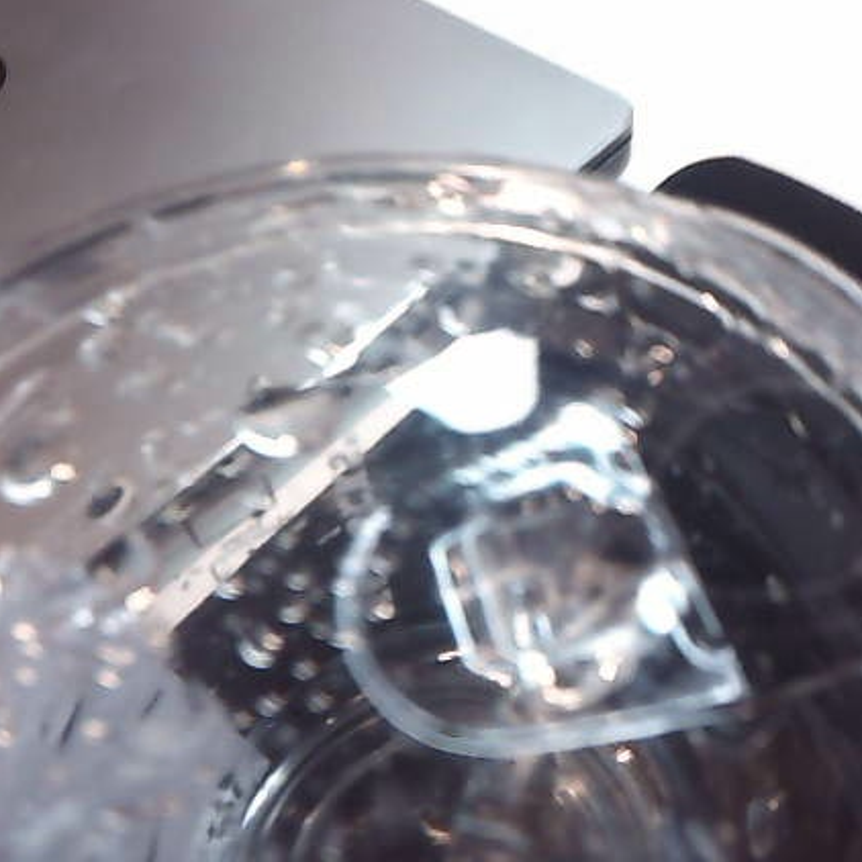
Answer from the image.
### Tell me the sideways offset of the laptop relative to the end effector. (Unit: millimeters)
Estimate: 125 millimeters left.

### For the gripper to line up with the laptop, what vertical move in the gripper frame is needed? (Unit: millimeters)
Moving 19 millimeters up aligns it.

### Project the fingertip-to-laptop vector onto the approach axis: how long is it? (Unit: millimeters)
Something like 218 millimeters.

